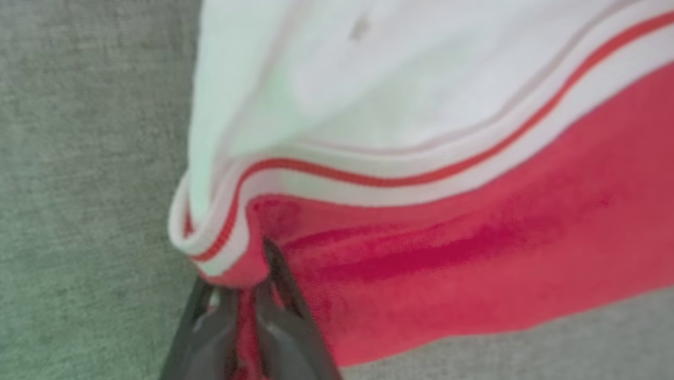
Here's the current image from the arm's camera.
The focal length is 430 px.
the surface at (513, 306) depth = 12.6 cm.
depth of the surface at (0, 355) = 8.4 cm.
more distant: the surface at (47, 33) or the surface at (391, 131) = The surface at (391, 131).
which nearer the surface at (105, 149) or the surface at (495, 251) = The surface at (105, 149).
